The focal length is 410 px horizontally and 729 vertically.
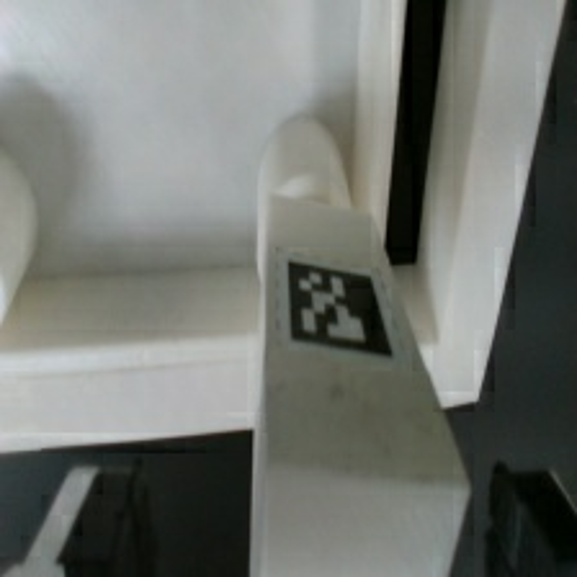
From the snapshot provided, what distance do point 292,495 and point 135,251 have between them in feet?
0.40

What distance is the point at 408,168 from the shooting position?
0.16 m

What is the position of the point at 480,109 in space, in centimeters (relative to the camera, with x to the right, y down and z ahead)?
(5.6, -2.9, 12.2)

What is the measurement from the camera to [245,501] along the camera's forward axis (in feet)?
0.72

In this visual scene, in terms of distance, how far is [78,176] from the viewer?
150mm

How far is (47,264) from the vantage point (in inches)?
6.36

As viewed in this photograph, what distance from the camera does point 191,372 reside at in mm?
152

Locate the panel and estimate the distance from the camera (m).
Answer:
(155,142), 0.147 m

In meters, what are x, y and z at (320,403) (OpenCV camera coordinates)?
(0.005, 0.011, 0.069)

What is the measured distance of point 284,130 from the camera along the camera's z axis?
14.6 centimetres

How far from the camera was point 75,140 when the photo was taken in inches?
5.72

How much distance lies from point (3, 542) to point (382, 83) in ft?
0.76

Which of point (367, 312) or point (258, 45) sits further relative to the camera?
point (258, 45)

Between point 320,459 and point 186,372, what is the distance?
100mm

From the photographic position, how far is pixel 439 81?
147 millimetres

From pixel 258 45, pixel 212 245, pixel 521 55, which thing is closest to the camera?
pixel 521 55

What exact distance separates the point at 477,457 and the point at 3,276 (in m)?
0.22

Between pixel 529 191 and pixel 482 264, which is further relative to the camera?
pixel 529 191
